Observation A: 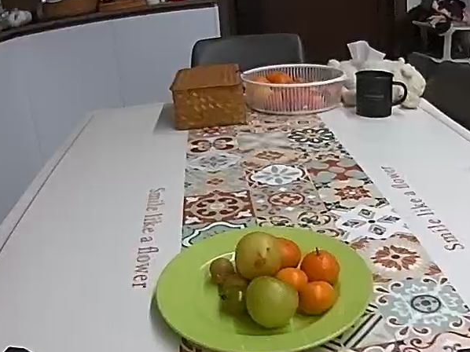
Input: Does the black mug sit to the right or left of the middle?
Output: right
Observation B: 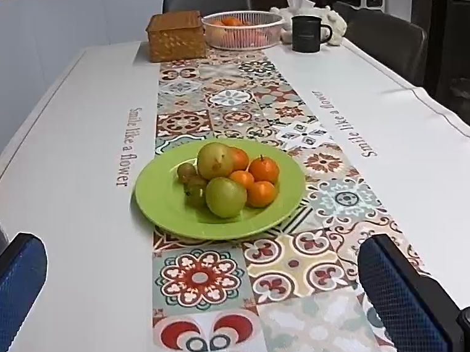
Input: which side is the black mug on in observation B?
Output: right
